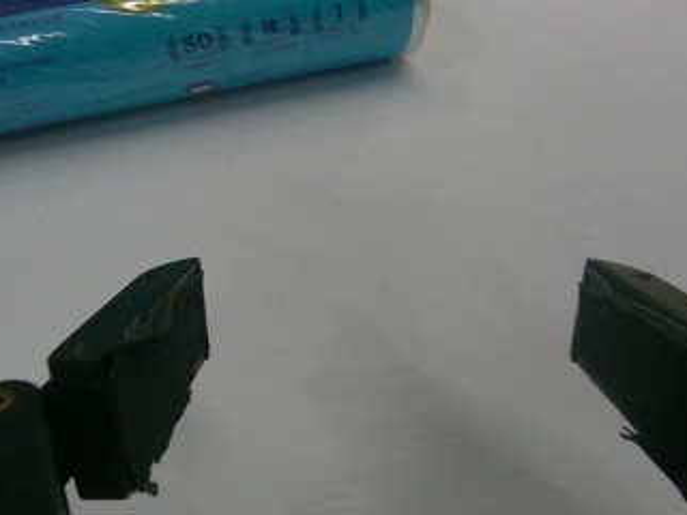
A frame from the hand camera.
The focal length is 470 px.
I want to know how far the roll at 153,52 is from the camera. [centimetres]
The roll at 153,52 sits about 18 centimetres away.
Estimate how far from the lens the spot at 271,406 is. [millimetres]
The camera is 130 millimetres from the spot at 271,406.
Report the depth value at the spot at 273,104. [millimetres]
I'd say 199 millimetres.
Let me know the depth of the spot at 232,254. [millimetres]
158 millimetres from the camera.
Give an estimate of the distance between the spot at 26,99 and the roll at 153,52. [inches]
Around 2 inches.
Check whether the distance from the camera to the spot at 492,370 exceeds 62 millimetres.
Yes.
